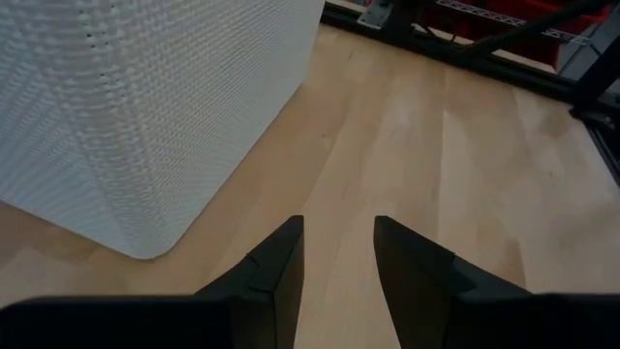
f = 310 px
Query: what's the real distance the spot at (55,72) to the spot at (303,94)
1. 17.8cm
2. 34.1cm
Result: 2
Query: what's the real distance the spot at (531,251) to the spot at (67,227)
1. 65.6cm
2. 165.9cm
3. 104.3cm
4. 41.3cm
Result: 4
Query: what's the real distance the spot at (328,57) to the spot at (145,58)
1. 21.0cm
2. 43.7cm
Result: 2
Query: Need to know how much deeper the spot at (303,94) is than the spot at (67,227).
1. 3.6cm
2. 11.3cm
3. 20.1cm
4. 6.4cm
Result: 3
